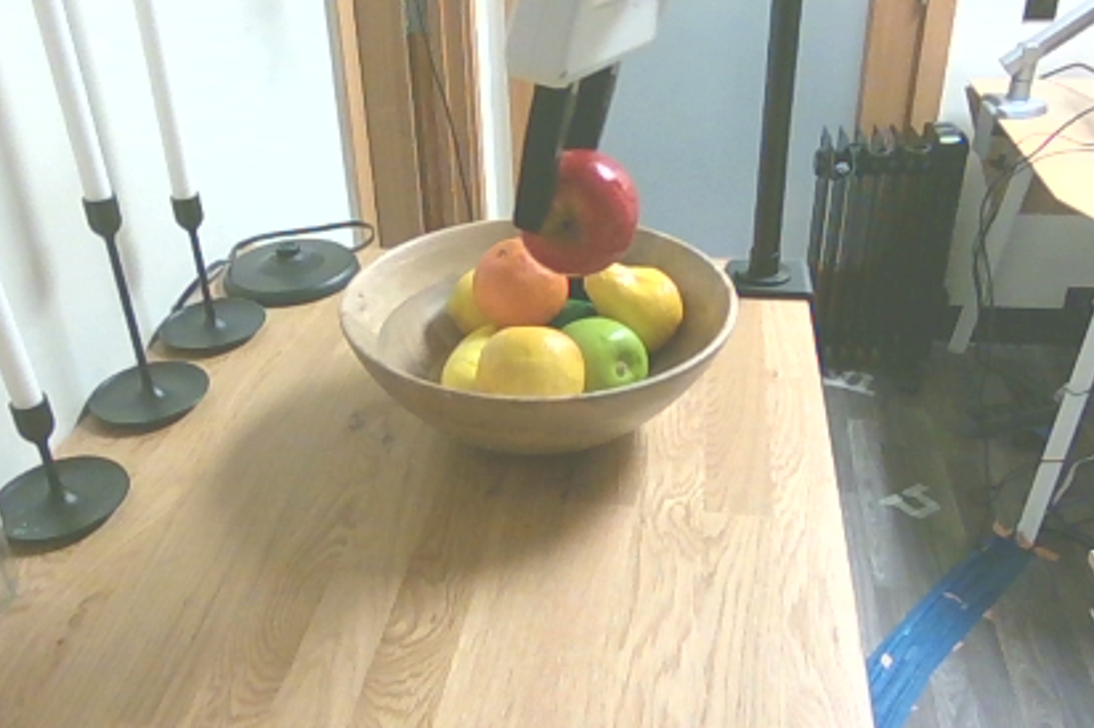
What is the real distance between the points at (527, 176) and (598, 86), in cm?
8.4
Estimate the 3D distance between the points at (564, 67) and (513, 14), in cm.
3.8
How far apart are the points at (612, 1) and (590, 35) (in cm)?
3.2
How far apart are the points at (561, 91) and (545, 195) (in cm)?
6.8
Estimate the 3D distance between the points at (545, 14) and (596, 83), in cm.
13.8
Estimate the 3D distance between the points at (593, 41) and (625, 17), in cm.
5.8
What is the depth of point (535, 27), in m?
0.535
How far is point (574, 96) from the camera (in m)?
0.603
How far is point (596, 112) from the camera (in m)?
0.669
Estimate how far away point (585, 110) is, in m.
0.672
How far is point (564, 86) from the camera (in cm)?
58.9
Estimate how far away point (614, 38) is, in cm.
61.1
